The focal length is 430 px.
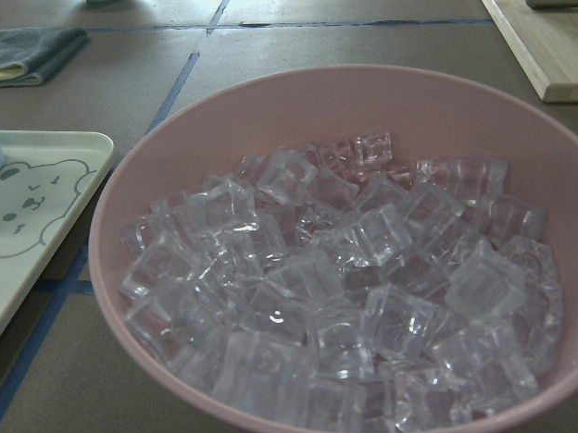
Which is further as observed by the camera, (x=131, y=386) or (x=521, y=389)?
(x=131, y=386)

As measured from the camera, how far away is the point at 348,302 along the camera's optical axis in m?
0.166

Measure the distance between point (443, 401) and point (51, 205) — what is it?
29.7cm

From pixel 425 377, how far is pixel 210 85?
37.1cm

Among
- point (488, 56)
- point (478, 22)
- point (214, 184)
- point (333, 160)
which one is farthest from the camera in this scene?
point (478, 22)

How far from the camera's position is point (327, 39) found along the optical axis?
0.494m

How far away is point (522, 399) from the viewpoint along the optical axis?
138 millimetres

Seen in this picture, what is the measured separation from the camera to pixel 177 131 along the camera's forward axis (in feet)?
0.730

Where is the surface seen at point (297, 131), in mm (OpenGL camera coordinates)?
(5, 50, -253)

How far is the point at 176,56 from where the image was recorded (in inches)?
19.24

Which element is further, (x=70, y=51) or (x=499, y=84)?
(x=70, y=51)

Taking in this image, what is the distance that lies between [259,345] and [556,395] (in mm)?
89

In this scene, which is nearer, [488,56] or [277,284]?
[277,284]

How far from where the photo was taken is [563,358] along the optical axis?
15.0 centimetres

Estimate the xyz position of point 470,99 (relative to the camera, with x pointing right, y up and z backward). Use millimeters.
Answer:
(96, 62, -229)

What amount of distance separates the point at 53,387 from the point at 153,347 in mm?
111

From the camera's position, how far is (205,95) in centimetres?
42.2

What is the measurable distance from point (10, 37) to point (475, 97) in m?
0.551

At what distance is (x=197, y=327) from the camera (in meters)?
0.161

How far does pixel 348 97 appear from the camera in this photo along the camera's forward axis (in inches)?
9.73

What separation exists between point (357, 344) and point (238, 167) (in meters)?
0.133

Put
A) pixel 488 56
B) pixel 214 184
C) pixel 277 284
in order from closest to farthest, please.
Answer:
pixel 277 284, pixel 214 184, pixel 488 56

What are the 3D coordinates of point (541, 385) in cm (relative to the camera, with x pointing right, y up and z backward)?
(8.5, -5.7, -14.4)
